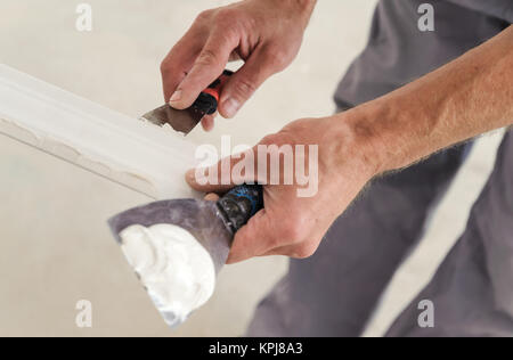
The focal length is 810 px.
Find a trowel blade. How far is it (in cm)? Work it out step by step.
Pixel: (185, 220)
Opposite edges: (117, 214), (229, 244)
Size in the image = √((229 - 117)² + (244 - 214)²) = 116 px
True size ≈ 8.7 cm
Distance = focal length × true size / size in the image = 810 × 8.7 / 116 = 60.7 cm
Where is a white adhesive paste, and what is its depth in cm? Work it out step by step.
Pixel: (170, 268)
Opposite edges: (137, 225), (198, 307)
Size in the image = √((198 - 137)² + (307 - 225)²) = 102 px
True size ≈ 7.3 cm
Distance = focal length × true size / size in the image = 810 × 7.3 / 102 = 58.0 cm
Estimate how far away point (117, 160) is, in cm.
68.2
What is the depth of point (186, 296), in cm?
57.7
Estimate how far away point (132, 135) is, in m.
0.707
